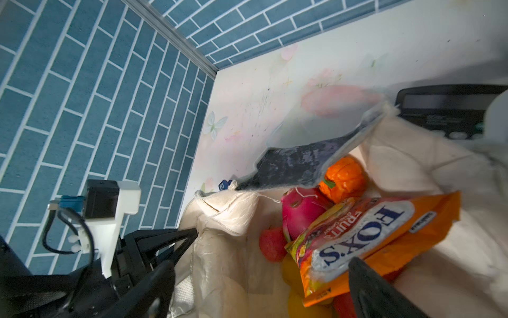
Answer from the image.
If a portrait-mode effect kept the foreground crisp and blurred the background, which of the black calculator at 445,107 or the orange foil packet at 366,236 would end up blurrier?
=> the black calculator
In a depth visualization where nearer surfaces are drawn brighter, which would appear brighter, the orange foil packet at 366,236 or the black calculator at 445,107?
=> the orange foil packet
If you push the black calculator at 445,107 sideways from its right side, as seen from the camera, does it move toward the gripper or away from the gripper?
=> toward the gripper
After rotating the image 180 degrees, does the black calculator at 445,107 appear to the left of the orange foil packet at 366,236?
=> yes
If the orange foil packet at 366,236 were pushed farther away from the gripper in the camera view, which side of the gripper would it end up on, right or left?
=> right
